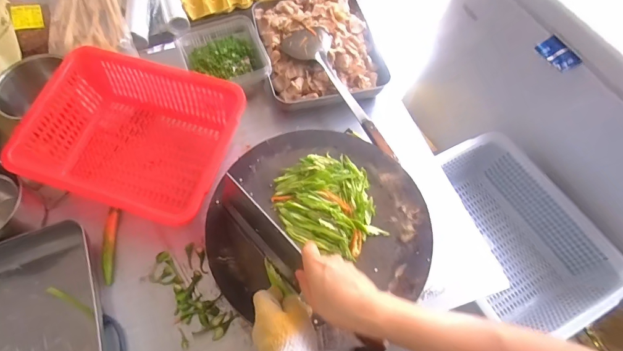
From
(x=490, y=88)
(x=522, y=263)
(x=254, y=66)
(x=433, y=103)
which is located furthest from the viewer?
(x=433, y=103)

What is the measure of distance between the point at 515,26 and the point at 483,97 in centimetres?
29.6

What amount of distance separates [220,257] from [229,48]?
429mm

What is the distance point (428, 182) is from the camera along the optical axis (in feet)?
2.31

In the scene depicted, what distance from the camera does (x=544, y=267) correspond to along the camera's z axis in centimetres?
96.8

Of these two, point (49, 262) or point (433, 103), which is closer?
point (49, 262)

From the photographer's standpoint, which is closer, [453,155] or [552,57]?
[552,57]

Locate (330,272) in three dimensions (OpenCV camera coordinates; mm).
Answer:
(21, 110, 407)

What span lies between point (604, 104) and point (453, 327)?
2.301 ft

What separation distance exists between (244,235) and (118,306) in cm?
22.7

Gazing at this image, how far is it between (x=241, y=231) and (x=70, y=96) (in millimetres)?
401

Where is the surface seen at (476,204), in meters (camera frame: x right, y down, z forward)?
(0.464, 0.084, 1.057)

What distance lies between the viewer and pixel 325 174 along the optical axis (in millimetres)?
573

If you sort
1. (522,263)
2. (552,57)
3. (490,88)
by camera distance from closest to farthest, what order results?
(552,57)
(522,263)
(490,88)

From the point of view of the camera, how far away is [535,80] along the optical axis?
3.093ft

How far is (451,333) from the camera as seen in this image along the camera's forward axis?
1.081ft

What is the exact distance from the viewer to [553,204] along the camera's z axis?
35.43 inches

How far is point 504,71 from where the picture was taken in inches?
41.11

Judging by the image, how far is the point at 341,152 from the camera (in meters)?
0.62

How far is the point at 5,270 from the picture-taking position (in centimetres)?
54.6

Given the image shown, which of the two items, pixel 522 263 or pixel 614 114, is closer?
pixel 614 114

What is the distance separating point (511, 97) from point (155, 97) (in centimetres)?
94.9

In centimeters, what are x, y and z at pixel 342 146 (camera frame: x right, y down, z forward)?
(5.1, -5.0, 62.3)
